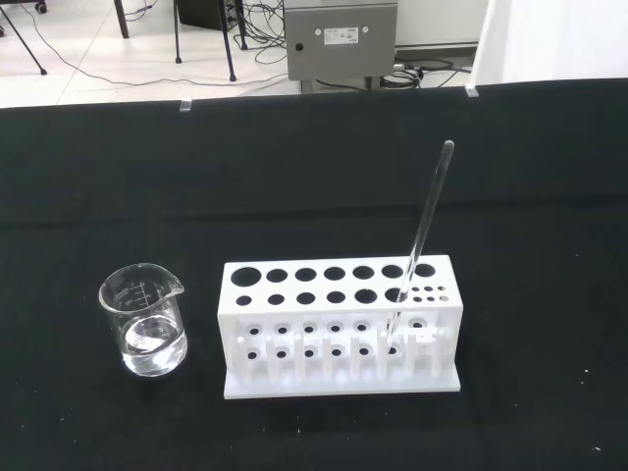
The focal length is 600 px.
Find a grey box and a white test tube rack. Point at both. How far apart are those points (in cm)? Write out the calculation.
Grey box: pixel (340, 39), depth ≈ 240.6 cm
White test tube rack: pixel (340, 325), depth ≈ 56.5 cm
Gap in the image plane ≈ 87.5 cm
Depth gap = 240.6 - 56.5 = 184.1 cm
Straight-line distance = sqrt(gap in the image plane^2 + depth gap^2) = sqrt(87.5^2 + 184.1^2) = 203.8 cm
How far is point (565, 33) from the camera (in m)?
1.292
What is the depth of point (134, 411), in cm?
58.2
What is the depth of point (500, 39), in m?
1.442
